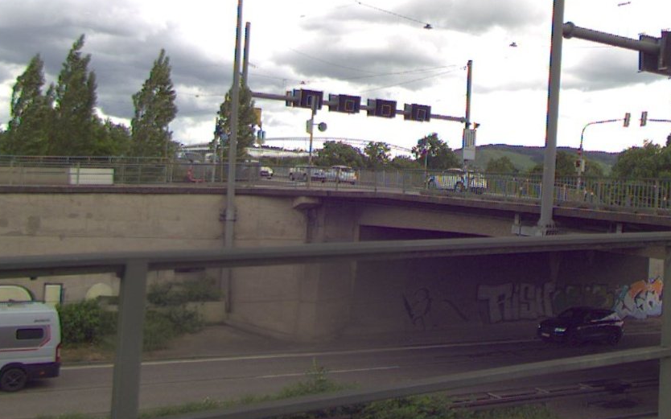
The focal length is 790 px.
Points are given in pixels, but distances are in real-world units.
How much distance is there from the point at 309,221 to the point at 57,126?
18.7 metres

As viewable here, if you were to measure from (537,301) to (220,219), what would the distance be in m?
19.5

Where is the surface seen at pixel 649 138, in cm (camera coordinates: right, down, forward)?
(2970, -639, 7349)

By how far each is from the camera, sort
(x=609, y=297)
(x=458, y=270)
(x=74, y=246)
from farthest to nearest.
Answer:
1. (x=609, y=297)
2. (x=458, y=270)
3. (x=74, y=246)

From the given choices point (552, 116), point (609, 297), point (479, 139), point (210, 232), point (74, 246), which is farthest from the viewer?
point (479, 139)

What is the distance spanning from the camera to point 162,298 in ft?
113

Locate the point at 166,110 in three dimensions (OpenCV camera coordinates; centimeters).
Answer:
(-963, -545, 4543)

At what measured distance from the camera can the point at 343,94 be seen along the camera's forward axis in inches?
2263

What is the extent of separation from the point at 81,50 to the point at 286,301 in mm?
22198

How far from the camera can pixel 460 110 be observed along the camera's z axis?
207 ft

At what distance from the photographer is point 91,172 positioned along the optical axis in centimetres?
3921

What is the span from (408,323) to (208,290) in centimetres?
1069

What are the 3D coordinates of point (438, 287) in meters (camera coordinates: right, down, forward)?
(5.34, 3.87, 41.16)

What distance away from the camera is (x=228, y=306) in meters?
35.9

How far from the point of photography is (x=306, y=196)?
1437 inches

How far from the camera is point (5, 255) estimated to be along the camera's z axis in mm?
31515

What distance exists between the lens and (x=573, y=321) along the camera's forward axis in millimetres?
38836

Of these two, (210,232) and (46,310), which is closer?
(46,310)

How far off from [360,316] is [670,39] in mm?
19176

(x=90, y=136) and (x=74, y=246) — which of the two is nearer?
(x=74, y=246)

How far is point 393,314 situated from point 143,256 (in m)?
12.9

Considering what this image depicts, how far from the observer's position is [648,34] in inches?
1088
